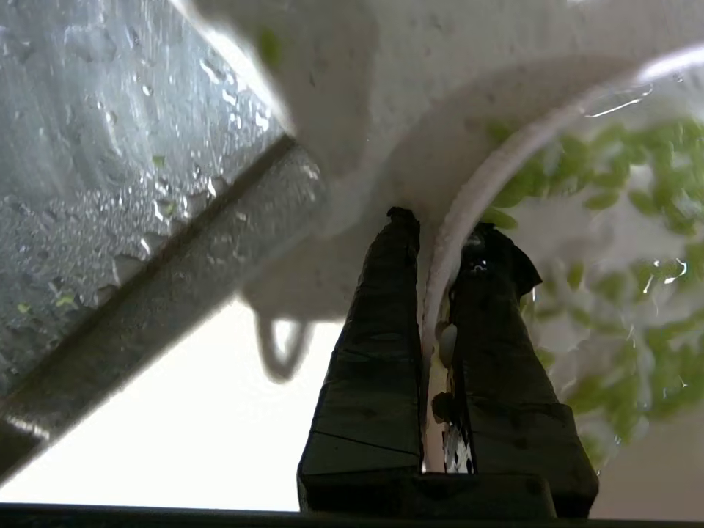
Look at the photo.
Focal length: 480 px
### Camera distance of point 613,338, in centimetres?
Point 613,338 sits about 15 cm away.

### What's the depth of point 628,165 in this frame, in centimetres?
The depth is 14 cm.

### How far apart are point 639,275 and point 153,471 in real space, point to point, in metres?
Somewhere around 0.20 m.

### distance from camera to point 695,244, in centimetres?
Somewhere near 14 cm.

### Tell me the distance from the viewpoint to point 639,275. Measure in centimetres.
Point 639,275 sits about 15 cm away.

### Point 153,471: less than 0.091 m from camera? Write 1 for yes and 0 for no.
0

